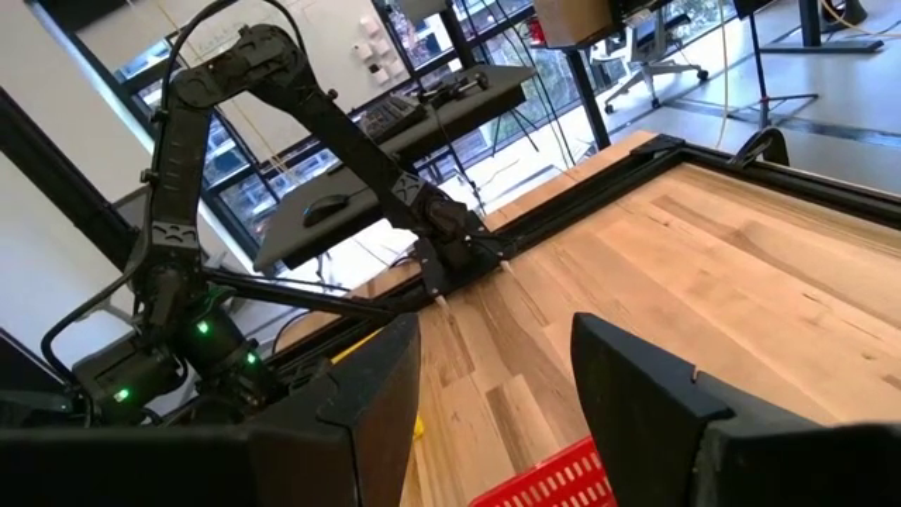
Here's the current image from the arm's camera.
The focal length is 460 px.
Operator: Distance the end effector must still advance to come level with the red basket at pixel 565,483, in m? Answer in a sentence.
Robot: The red basket at pixel 565,483 lies ahead of the gripper tips, along the gripper axis, by 0.150 metres.
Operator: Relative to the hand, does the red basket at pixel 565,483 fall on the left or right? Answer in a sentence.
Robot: In this image, the red basket at pixel 565,483 sits on the gripper's right.
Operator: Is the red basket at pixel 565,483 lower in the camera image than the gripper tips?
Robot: Yes.
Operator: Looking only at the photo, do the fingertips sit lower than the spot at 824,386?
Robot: No.
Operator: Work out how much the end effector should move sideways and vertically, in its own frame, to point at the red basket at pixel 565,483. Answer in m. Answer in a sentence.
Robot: To line the gripper up with the red basket at pixel 565,483 in its own frame, it should move 0.065 metres to the right and 0.213 metres down.
